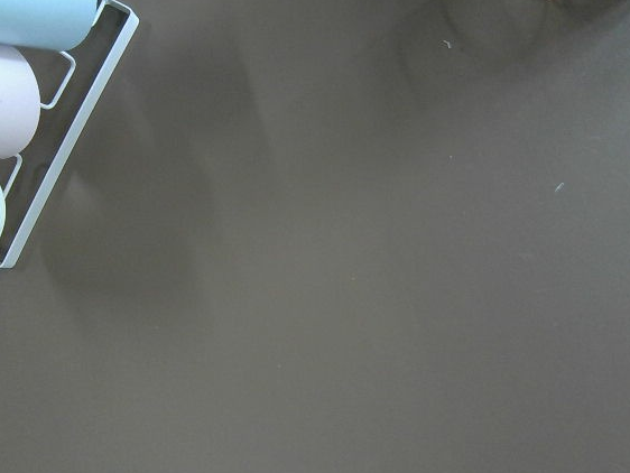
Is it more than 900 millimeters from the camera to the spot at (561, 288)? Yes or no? no
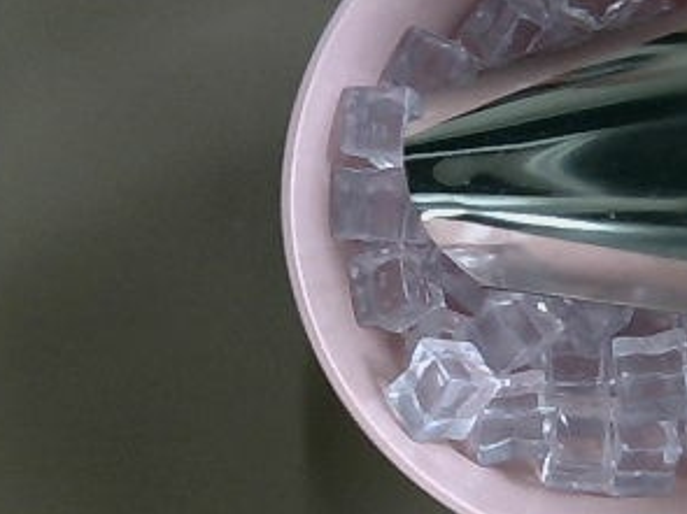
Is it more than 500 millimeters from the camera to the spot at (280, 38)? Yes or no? no
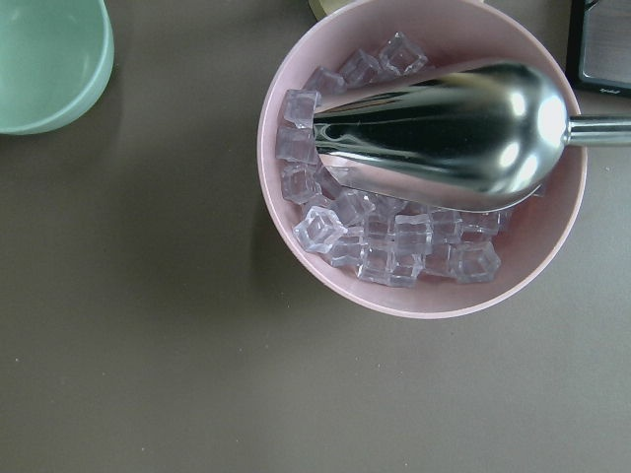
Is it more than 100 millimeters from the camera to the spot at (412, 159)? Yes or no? yes
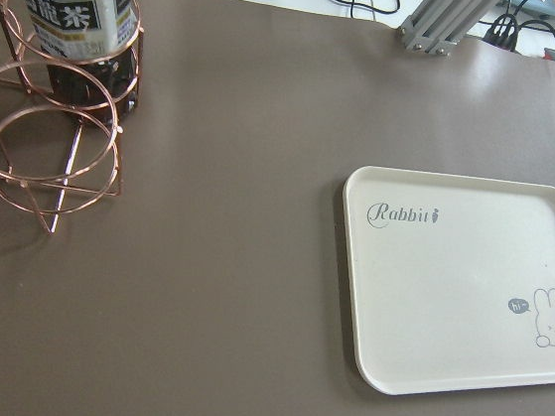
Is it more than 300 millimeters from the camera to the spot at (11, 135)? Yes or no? yes
